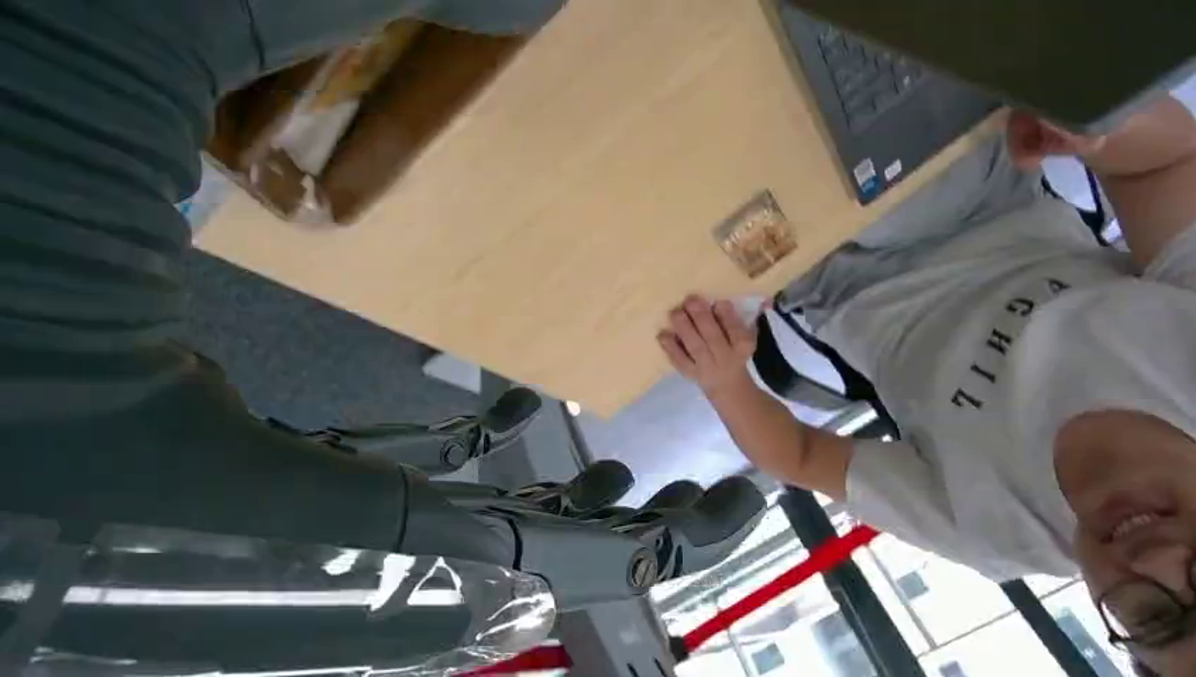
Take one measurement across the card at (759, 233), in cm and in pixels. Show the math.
Real size: about 6.1 cm
Edge pixels: (728, 256), (785, 215)
Size in the image = sqrt((785 - 728)^2 + (256 - 215)^2) = 70 px
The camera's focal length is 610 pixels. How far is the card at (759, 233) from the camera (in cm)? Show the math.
Distance from the camera = focal length * real size / size in the image = 610 * 6.1 / 70 = 53.2 cm
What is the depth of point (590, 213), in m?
0.450
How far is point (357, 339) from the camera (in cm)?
151.1
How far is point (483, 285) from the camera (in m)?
0.464
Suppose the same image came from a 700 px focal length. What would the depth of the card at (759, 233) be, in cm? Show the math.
Distance from the camera = focal length * real size / size in the image = 700 * 6.1 / 70 = 61.0 cm
